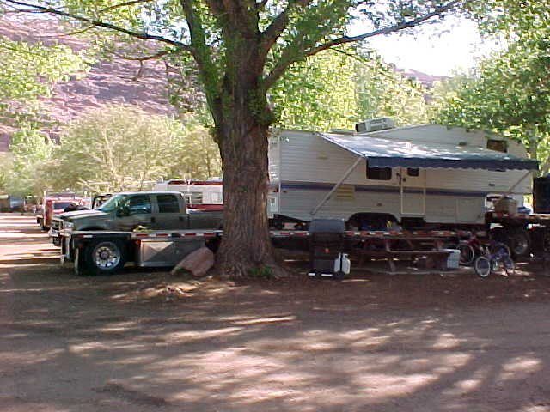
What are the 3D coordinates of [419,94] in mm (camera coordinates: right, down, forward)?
(3456, -2656, 17406)

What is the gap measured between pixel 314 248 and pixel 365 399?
849 cm

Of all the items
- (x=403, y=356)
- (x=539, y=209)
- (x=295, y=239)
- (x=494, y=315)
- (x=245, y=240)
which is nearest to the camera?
(x=403, y=356)

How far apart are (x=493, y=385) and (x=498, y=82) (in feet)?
49.9

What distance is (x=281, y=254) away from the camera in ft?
60.8

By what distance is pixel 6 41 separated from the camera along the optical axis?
24188 millimetres

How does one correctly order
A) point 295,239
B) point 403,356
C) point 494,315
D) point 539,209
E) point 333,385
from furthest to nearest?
point 539,209 → point 295,239 → point 494,315 → point 403,356 → point 333,385

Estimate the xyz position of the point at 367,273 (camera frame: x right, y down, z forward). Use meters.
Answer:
(1.97, 1.44, 15.59)

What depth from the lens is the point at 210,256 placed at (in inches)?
548

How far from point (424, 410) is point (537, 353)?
2.71m

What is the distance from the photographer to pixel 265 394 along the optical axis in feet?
20.3

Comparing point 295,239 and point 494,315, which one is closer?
point 494,315

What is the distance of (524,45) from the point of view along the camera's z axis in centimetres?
1803

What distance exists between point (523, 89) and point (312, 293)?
998 centimetres

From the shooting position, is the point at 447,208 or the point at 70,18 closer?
the point at 70,18

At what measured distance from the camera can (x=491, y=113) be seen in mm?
20781

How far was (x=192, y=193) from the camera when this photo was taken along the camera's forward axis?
1046 inches

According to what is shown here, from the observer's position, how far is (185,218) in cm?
1745

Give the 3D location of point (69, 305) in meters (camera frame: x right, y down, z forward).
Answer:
(-3.16, 1.52, 11.19)

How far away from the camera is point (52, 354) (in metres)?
7.76

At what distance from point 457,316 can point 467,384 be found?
13.2 ft

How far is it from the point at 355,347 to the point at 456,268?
8.54 m

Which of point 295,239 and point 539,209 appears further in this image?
point 539,209
